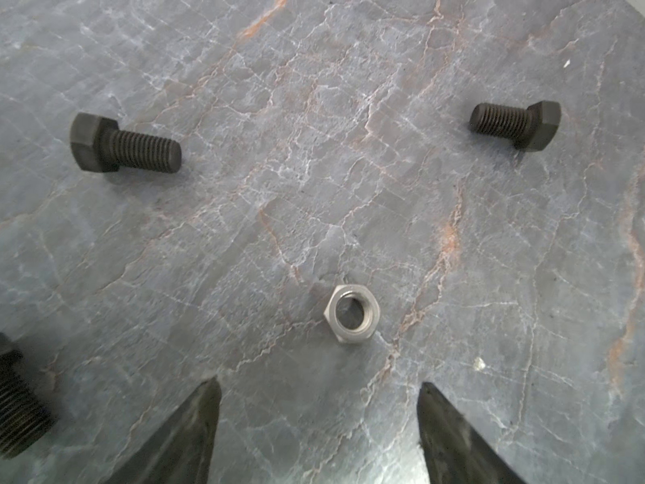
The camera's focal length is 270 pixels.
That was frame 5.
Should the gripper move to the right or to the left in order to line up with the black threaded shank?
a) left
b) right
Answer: a) left
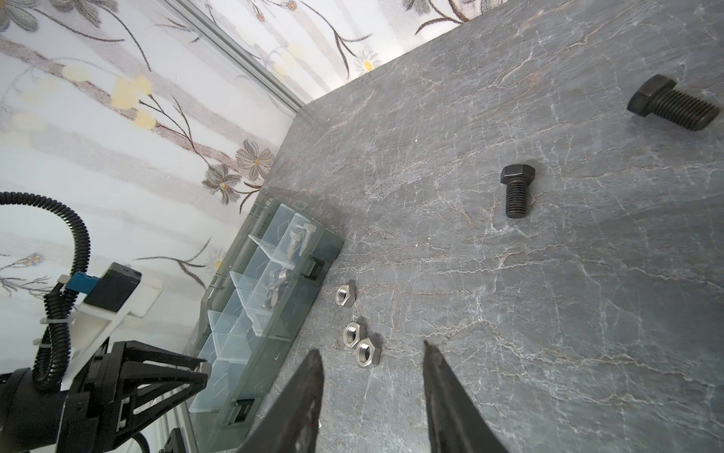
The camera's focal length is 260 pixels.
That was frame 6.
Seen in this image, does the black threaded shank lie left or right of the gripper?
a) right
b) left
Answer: a) right
